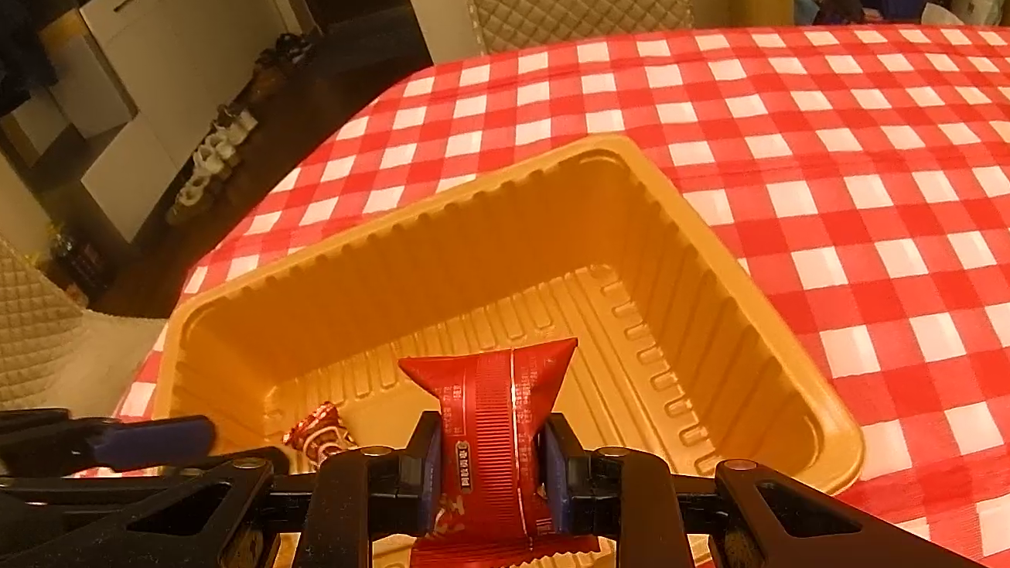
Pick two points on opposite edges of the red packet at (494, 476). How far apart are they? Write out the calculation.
Physical span ≈ 5.0 cm
Edge pixels: (482, 353), (504, 566)
Span in pixels = √((504 - 482)² + (566 - 353)²) = 214 px
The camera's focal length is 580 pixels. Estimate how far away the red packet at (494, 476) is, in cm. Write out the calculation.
Distance from the camera = focal length × physical span / span in pixels = 580 × 5.0 / 214 = 13.6 cm
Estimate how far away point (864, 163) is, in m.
0.32
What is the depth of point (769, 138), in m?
0.36
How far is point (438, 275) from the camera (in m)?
0.31
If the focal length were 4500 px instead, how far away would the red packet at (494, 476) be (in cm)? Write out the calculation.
Distance from the camera = focal length × physical span / span in pixels = 4500 × 5.0 / 214 = 105.1 cm
